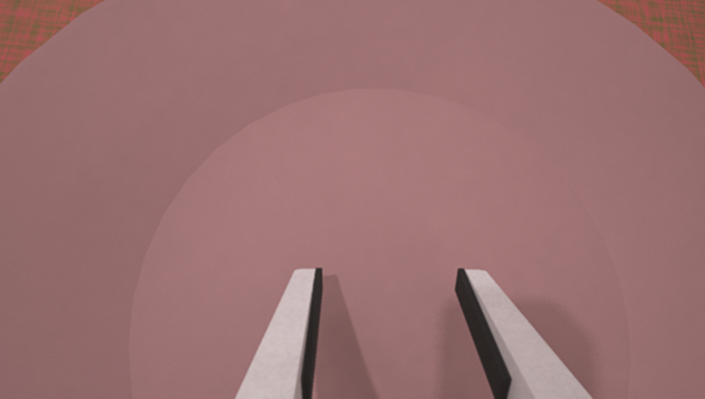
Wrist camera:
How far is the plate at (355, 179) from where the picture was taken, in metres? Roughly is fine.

0.11 m

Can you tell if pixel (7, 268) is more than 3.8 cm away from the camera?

Yes

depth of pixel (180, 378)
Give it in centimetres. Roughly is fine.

10 cm

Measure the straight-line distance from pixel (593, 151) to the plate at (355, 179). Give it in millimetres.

73 mm

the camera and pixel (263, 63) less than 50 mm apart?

No

